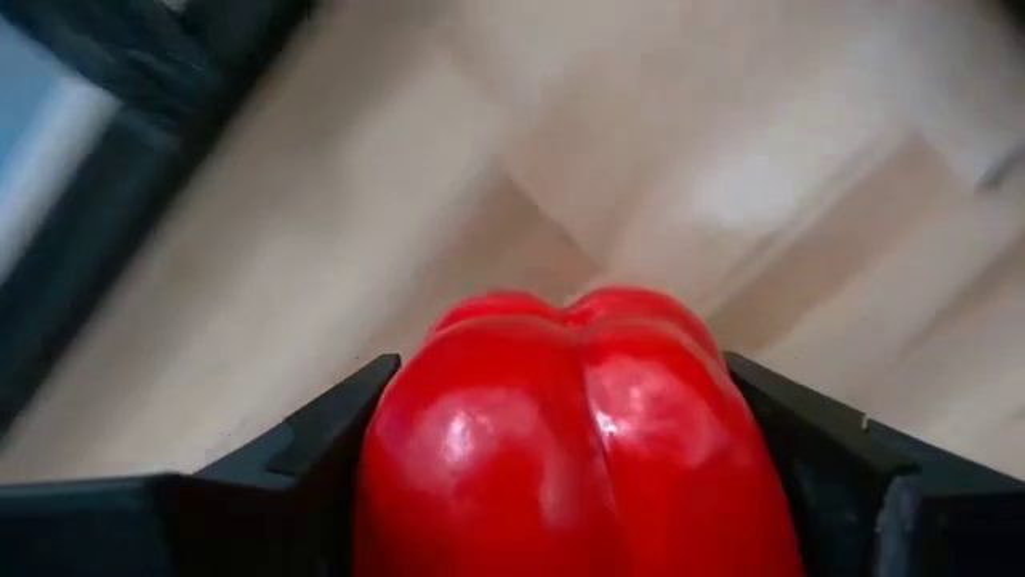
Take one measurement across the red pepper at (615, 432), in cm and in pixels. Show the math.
Actual size ≈ 5.4 cm
Edge pixels: (367, 432), (759, 432)
Size in the image = 759 - 367 = 392 px
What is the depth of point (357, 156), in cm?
13.8
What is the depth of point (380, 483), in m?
0.068
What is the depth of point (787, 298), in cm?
13.3
